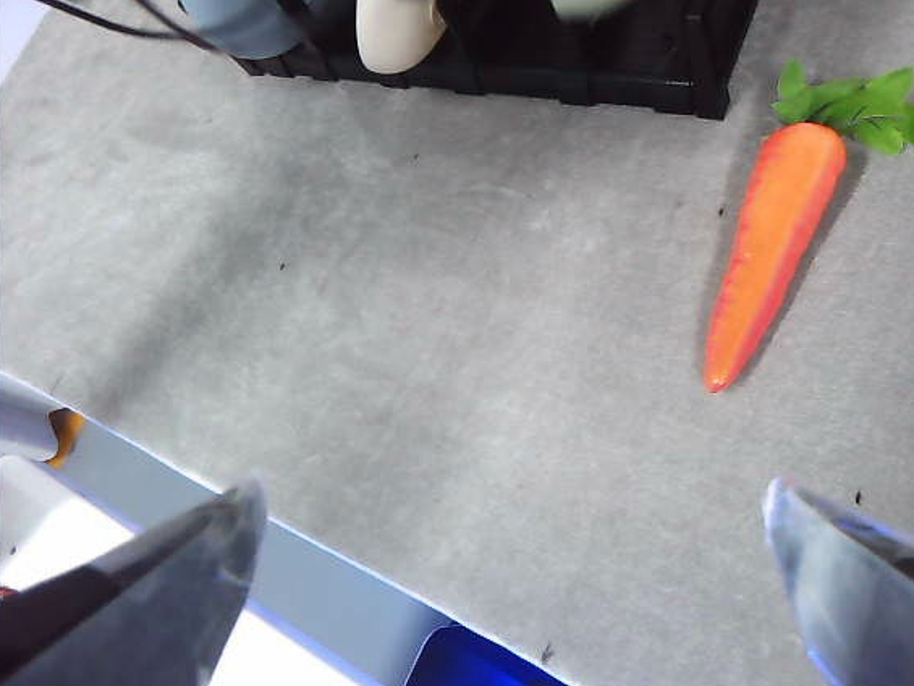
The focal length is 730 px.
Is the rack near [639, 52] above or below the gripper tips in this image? above
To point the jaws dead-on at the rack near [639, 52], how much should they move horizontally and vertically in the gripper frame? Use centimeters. 7.3 right / 8.5 up
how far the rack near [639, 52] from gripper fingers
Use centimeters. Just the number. 38.7
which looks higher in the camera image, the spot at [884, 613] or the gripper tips the gripper tips
